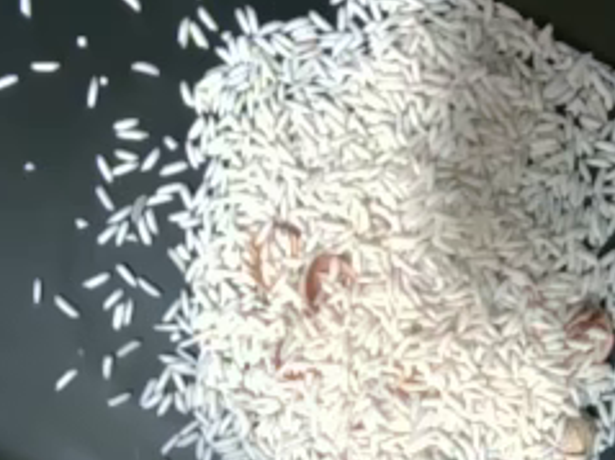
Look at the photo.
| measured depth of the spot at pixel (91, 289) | 8 in. |
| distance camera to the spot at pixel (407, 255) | 8 in. |
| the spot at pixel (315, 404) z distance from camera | 8 in. |
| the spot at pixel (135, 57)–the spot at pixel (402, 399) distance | 4 in. |
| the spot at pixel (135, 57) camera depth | 8 in. |
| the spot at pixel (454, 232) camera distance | 8 in. |
